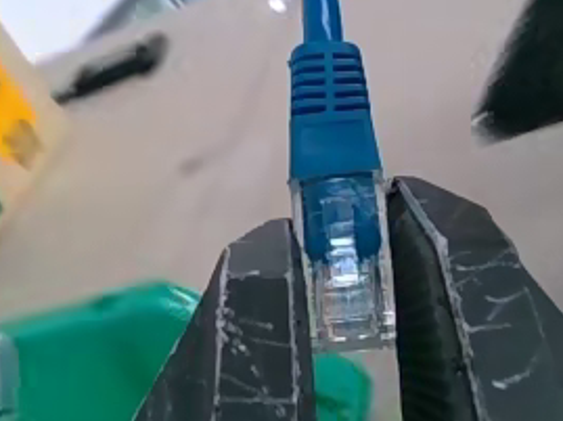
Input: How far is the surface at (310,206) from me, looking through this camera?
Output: 3.9 inches.
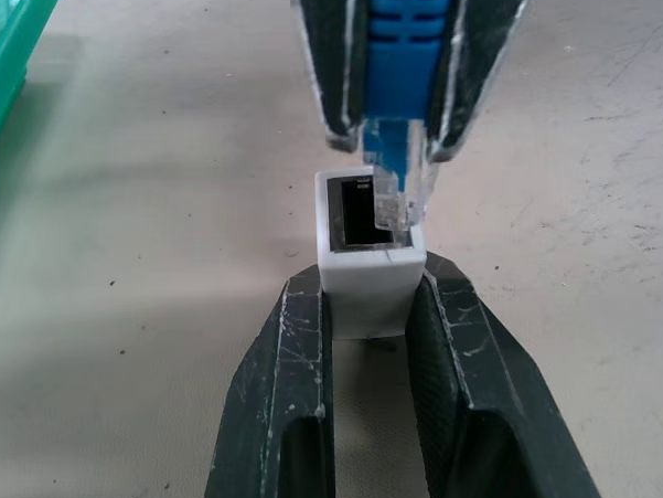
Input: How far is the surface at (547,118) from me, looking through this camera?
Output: 5.0 inches.
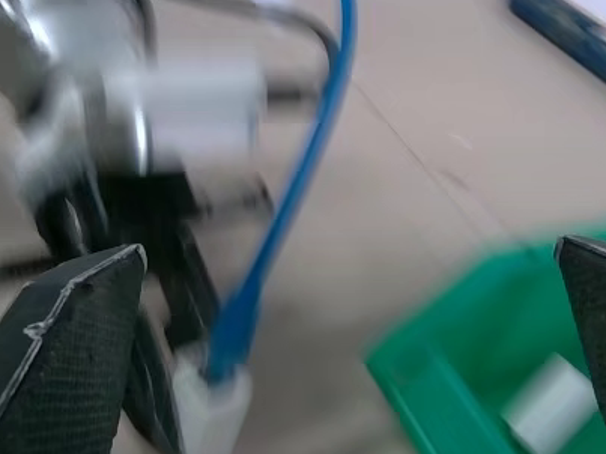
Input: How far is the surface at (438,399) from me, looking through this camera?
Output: 8.8 inches.
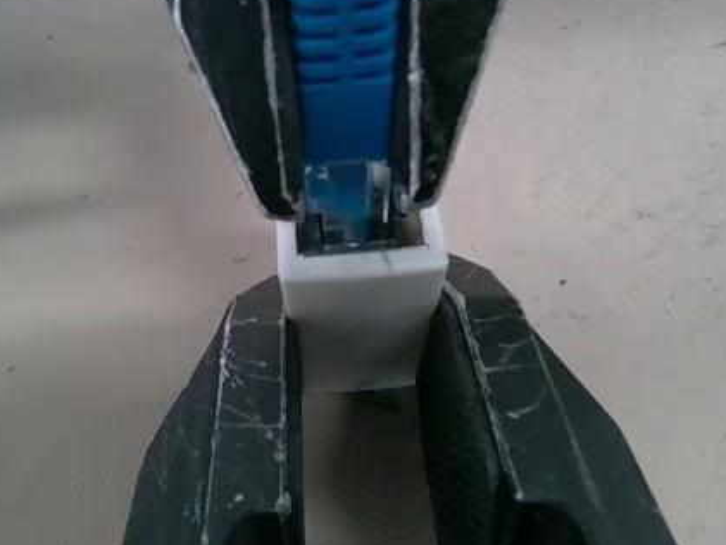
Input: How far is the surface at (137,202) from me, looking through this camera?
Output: 4.5 inches.
